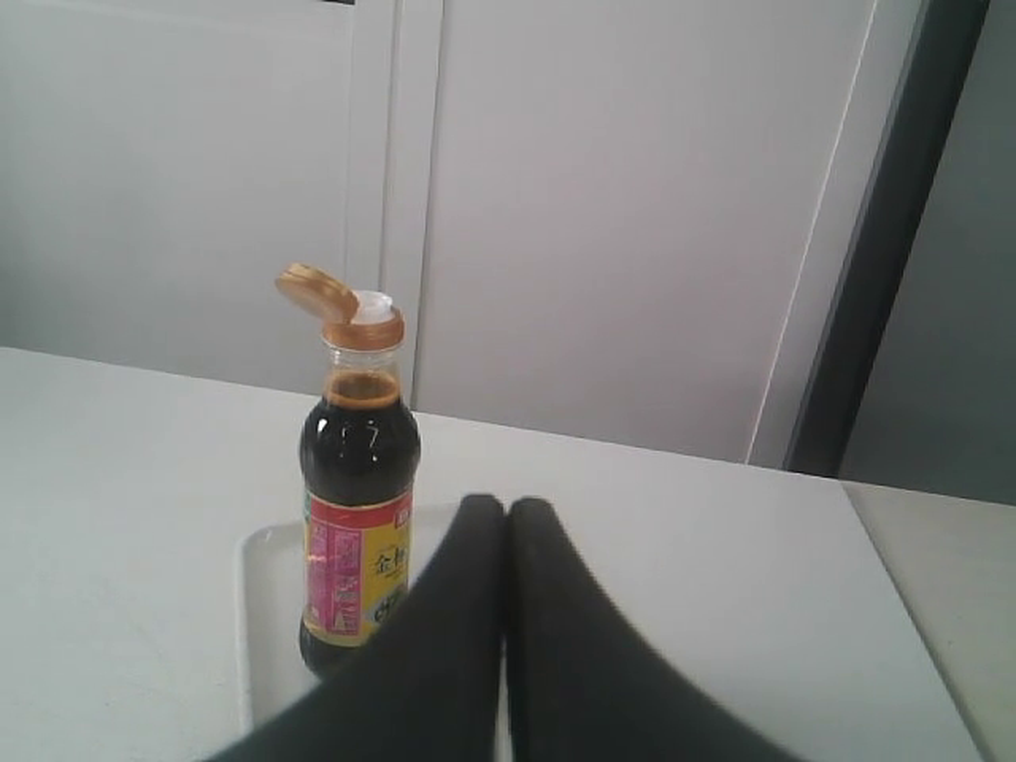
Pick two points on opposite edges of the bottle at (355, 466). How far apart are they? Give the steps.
Actual size ≈ 6.0 cm
Opposite edges: (302, 470), (418, 463)
Apparent size = √((418 − 302)² + (470 − 463)²) = 116 px
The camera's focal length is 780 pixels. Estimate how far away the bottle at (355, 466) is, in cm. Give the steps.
Distance = focal length × actual size / apparent size = 780 × 6.0 / 116 = 40.3 cm
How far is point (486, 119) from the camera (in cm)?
107.0
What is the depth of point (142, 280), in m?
1.23
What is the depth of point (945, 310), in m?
1.02
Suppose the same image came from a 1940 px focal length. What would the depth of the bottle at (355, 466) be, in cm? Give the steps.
Distance = focal length × actual size / apparent size = 1940 × 6.0 / 116 = 100.3 cm
